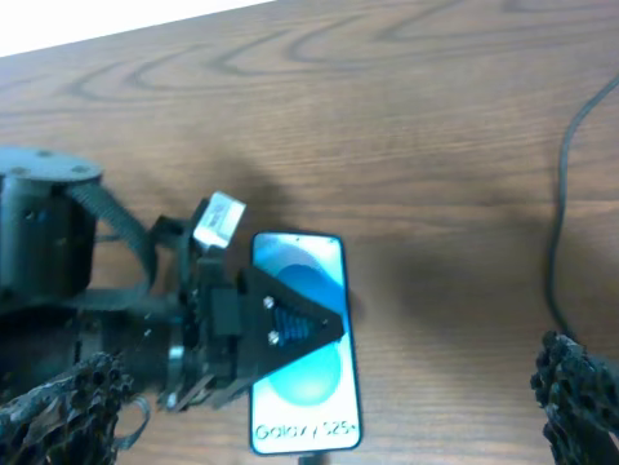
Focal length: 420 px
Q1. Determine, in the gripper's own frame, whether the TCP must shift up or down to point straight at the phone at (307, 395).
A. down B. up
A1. A

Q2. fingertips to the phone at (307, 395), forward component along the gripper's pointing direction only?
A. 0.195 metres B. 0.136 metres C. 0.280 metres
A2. B

